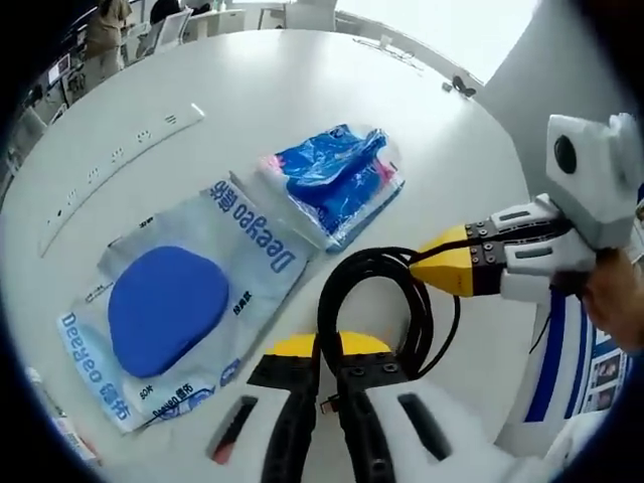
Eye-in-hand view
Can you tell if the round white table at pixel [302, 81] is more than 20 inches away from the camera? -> no
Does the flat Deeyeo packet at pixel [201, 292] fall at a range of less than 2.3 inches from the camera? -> no
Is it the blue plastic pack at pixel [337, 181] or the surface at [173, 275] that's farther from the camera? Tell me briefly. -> the blue plastic pack at pixel [337, 181]
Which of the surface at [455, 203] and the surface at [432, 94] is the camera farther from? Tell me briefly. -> Probably the surface at [432, 94].
